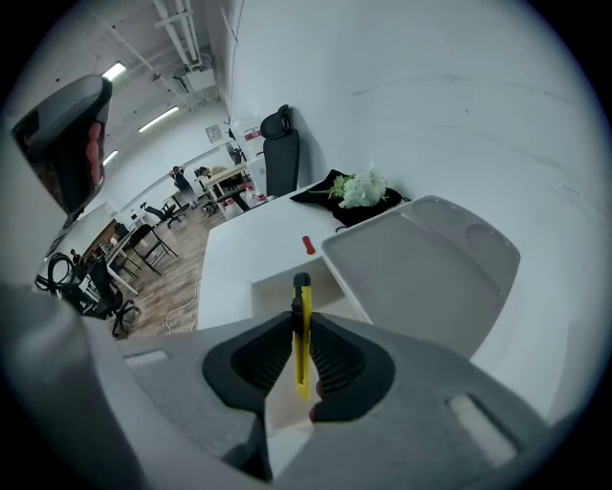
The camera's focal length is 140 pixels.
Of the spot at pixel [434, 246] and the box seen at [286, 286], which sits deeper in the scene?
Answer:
The box seen at [286, 286]
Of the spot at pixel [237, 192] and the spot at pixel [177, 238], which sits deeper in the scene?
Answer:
The spot at pixel [177, 238]
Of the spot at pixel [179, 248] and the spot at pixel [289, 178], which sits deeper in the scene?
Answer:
The spot at pixel [179, 248]
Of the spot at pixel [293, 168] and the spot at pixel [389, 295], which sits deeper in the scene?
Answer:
The spot at pixel [293, 168]
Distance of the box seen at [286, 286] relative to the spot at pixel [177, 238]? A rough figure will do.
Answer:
3551 mm
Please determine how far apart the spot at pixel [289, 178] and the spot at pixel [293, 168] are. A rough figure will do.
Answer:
68 mm
